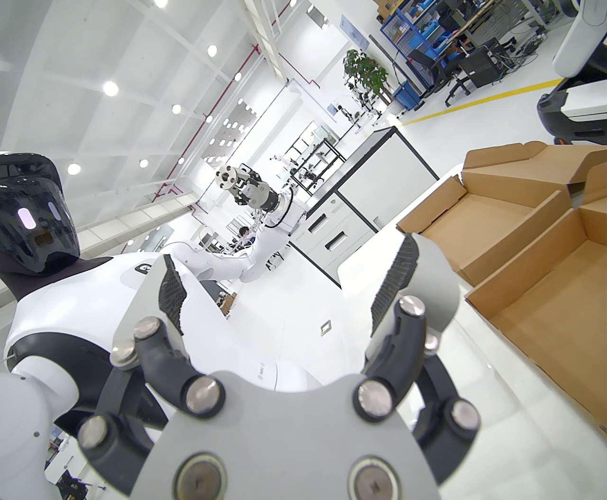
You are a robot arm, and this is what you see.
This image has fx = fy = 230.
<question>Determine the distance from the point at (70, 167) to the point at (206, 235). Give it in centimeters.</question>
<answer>Straight-line distance, the point at (70, 167) to the point at (206, 235): 286.4 cm.</answer>
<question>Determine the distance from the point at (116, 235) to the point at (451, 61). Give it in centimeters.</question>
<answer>Straight-line distance, the point at (116, 235) to the point at (451, 61): 691.7 cm.</answer>
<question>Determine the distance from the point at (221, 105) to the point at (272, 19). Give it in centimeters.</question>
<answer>Straight-line distance, the point at (221, 105) to the point at (272, 19): 215.3 cm.</answer>
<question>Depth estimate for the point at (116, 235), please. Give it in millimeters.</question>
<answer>The point at (116, 235) is at a depth of 4829 mm.</answer>
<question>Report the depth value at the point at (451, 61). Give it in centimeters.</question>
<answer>The point at (451, 61) appears at a camera distance of 316.9 cm.</answer>
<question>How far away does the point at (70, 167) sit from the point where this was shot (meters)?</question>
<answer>Seen from the camera, the point at (70, 167) lies at a depth of 3.620 m.</answer>
